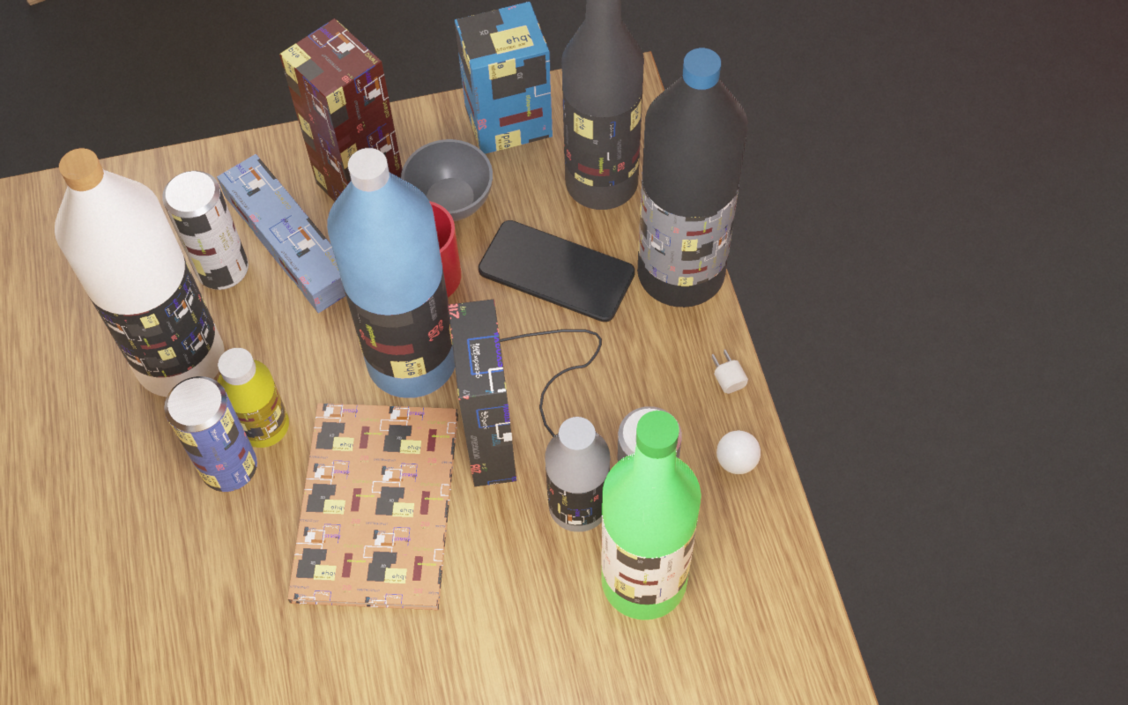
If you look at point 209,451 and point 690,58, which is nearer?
point 690,58

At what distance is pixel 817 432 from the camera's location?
7.587ft

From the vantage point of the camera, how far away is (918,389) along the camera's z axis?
92.39 inches

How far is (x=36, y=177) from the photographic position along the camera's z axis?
149.6 centimetres

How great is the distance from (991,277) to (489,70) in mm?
1339

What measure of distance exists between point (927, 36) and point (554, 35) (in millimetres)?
706

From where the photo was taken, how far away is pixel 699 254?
52.14 inches

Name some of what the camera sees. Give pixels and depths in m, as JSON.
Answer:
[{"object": "box", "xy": [482, 391], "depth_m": 1.163}, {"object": "bottle", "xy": [135, 274], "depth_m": 1.186}]

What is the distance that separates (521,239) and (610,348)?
0.494 feet

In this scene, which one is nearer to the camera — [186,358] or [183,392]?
[183,392]

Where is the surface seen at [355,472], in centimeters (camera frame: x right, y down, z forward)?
(-19.1, 11.0, 131.2)

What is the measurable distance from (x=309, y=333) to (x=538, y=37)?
1.198 feet

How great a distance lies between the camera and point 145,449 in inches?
52.77

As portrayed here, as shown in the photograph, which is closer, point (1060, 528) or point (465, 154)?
point (465, 154)

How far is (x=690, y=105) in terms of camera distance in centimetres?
117.5

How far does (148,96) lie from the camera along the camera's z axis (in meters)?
2.674

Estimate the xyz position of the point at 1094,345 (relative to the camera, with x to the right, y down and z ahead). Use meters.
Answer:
(0.882, -0.012, 2.382)

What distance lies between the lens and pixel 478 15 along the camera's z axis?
1.415 meters
